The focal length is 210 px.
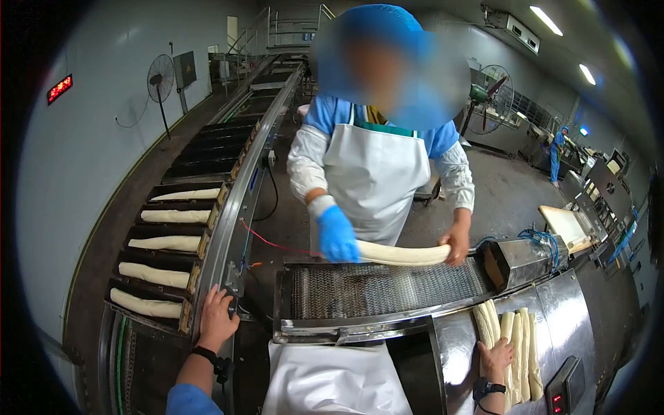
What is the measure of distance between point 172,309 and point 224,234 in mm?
301

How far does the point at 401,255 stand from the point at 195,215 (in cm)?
64.2

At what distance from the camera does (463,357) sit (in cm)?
44.6

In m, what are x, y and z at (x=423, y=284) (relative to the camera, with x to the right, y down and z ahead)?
(0.266, 0.218, 0.618)

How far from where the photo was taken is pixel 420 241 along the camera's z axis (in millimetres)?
1744

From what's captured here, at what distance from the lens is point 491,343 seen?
1.434 ft

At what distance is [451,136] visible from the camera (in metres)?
0.55

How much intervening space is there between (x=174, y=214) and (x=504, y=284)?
3.840 feet

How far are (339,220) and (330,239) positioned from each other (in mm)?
53

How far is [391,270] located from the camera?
64.4cm

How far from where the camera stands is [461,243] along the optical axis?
488 mm

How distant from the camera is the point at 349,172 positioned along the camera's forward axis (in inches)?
23.39

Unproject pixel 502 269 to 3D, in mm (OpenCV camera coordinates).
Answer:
(572, 187, 571)

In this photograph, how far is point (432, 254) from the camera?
489mm

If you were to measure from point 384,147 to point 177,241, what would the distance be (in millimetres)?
646

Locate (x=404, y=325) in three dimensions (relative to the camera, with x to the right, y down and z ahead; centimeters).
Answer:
(24.0, 40.7, 69.2)

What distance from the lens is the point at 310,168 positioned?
1.861 ft

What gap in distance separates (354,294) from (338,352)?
207 mm
